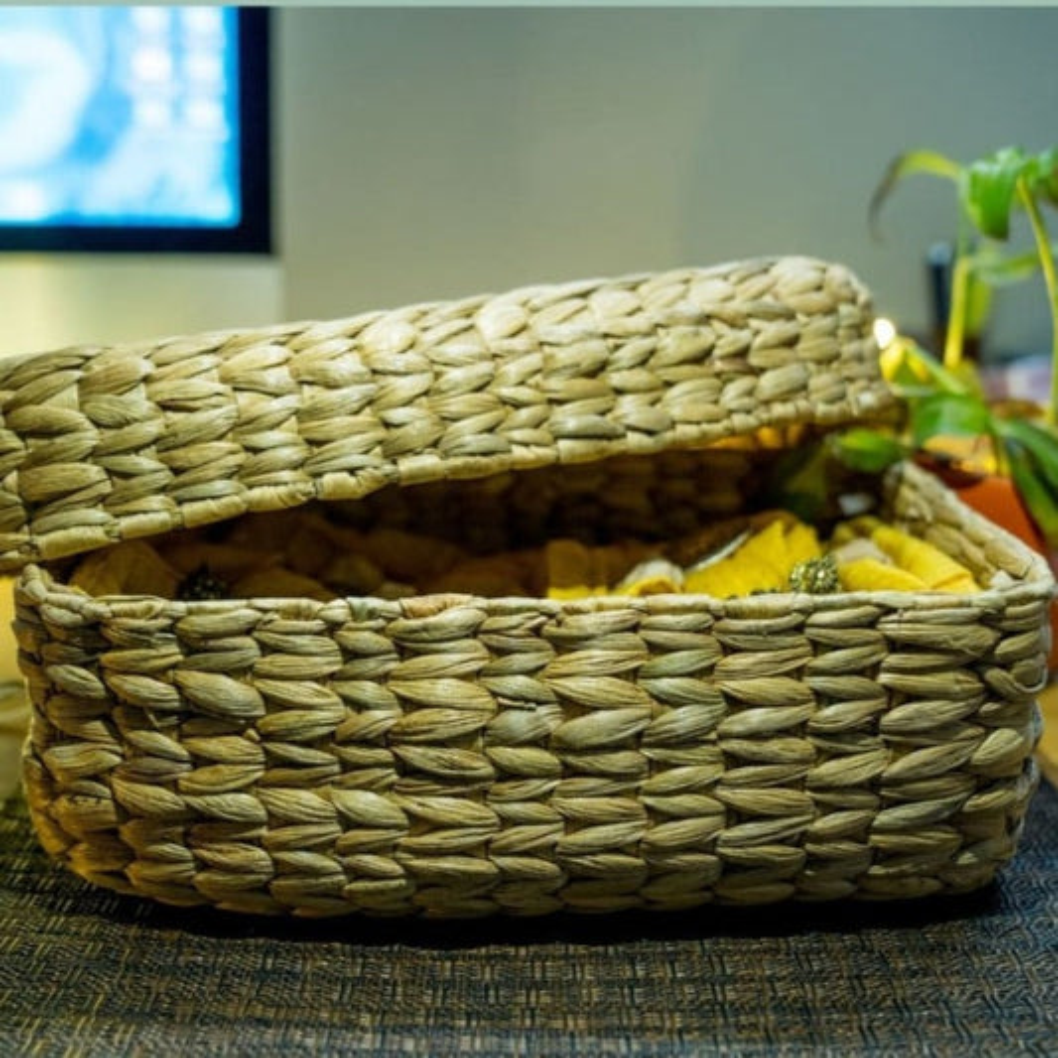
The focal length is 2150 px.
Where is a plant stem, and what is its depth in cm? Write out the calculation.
Pixel: (957, 312)
Endpoints: (951, 370), (961, 253)
Span in the image = √((961 − 951)² + (370 − 253)²) = 117 px
True span ≈ 5.5 cm
Distance from the camera = focal length × true span / span in the image = 2150 × 5.5 / 117 = 101.1 cm
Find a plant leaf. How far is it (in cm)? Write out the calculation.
Pixel: (908, 169)
Endpoints: (868, 207), (943, 155)
Span in the image = √((943 − 868)² + (207 − 155)²) = 91 px
True span ≈ 4.1 cm
Distance from the camera = focal length × true span / span in the image = 2150 × 4.1 / 91 = 96.9 cm
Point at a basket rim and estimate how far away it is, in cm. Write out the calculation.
Pixel: (588, 606)
Endpoints: (16, 590), (1049, 566)
Span in the image = √((1049 − 16)² + (590 − 566)²) = 1033 px
True span ≈ 33.5 cm
Distance from the camera = focal length × true span / span in the image = 2150 × 33.5 / 1033 = 69.7 cm
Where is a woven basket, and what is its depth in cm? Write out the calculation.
Pixel: (501, 679)
Endpoints: (8, 568), (1041, 663)
Span in the image = √((1041 − 8)² + (663 − 568)²) = 1037 px
True span ≈ 34.0 cm
Distance from the camera = focal length × true span / span in the image = 2150 × 34.0 / 1037 = 70.5 cm
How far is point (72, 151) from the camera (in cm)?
98.1
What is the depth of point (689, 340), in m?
0.762
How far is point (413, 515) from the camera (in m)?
0.899
